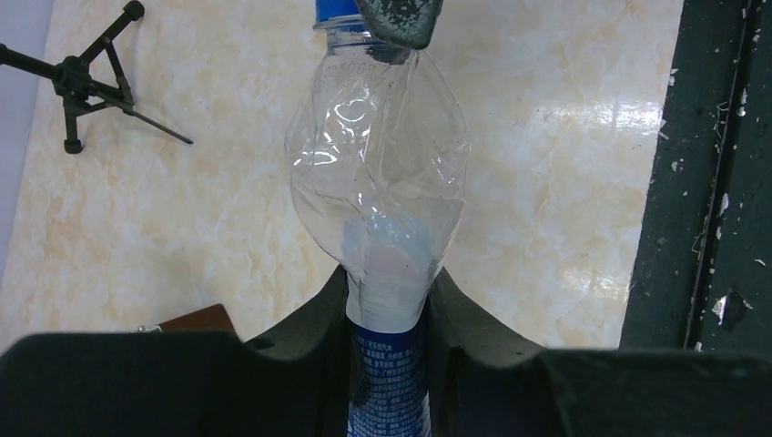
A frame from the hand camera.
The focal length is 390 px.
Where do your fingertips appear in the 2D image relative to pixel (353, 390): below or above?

Above.

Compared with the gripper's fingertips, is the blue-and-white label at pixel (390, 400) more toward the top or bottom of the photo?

Bottom.

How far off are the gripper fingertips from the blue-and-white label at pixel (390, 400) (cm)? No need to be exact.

5 cm.

